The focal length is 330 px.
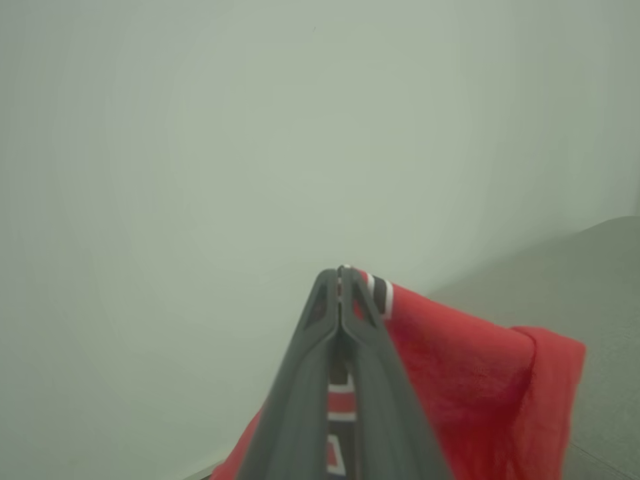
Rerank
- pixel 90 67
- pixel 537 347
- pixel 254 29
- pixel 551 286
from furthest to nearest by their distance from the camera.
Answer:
pixel 551 286 → pixel 254 29 → pixel 90 67 → pixel 537 347

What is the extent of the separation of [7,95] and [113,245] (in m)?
0.243

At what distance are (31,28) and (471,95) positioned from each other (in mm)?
848

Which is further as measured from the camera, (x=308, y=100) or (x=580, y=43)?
(x=580, y=43)

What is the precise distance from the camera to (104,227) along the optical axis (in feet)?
1.779

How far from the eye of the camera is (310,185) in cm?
68.5

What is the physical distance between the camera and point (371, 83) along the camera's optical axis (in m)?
0.684

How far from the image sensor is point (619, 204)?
1.316 meters

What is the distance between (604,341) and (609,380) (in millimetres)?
94

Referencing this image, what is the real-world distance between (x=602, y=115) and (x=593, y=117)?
2.95 inches

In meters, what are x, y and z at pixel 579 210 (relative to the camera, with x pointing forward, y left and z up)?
(1.200, -1.028, 0.120)

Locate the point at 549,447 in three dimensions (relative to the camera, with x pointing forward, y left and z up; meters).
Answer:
(0.094, -0.073, -0.066)

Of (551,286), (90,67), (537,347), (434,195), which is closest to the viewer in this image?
(537,347)

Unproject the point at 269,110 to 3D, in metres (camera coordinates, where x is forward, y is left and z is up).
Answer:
(0.616, 0.091, 0.238)

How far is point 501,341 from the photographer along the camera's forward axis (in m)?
0.102

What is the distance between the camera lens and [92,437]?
59.8 centimetres

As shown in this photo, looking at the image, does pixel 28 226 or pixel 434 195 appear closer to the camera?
pixel 28 226

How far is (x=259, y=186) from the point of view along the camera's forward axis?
63.9 cm

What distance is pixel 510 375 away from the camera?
101 millimetres

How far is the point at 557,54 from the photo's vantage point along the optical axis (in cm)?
89.1

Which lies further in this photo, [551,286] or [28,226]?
[551,286]

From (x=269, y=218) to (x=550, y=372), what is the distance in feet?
1.958

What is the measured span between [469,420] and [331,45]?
688 millimetres
